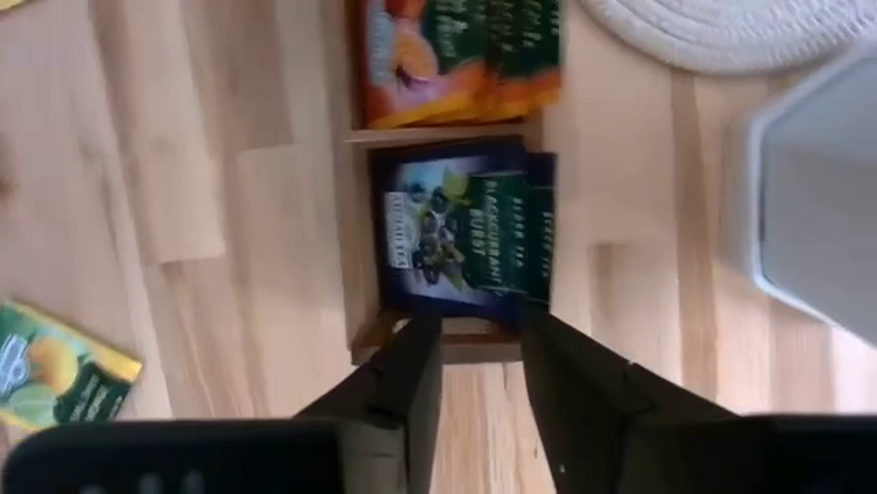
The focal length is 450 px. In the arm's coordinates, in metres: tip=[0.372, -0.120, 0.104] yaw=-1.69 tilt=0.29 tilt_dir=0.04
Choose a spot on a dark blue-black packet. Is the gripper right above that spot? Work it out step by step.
Dark blue-black packet: at (466, 235)
Where the gripper would land: (481, 285)
Gap right in the image ≈ -0.005 m
Gap up in the image ≈ 0.019 m
Image right, in the arm's axes = (cos(yaw), sin(yaw)) = (cos(-1.69), sin(-1.69)) = (-0.119, -0.993)
Image up, in the arm's axes = (-sin(yaw), cos(yaw)) = (0.993, -0.119)
Move = gap right × image right + gap up × image up = -0.005 × (-0.119, -0.993) + 0.019 × (0.993, -0.119) = (0.019, 0.003) m
Goal = tip + move = (0.372, -0.120) + (0.019, 0.003) = (0.391, -0.117) m
Length of the move = √(0.019² + 0.003²) = 0.019 m
Lined up (within 0.02 m)? 0.019 < 0.02, so yes
